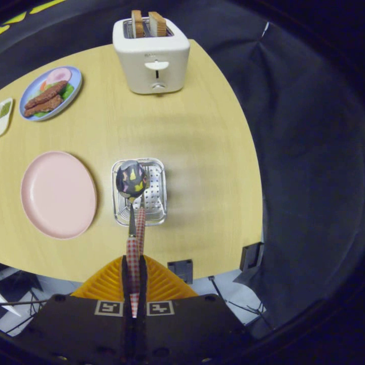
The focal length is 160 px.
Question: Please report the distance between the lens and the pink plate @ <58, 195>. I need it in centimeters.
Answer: 27.7 cm.

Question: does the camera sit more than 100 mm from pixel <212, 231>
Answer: Yes.

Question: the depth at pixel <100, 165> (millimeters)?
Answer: 303 mm.

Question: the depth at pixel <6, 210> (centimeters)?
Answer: 23.9 cm.

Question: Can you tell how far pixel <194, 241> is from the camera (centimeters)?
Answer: 32.9 cm.

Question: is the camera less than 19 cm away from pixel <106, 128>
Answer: No.

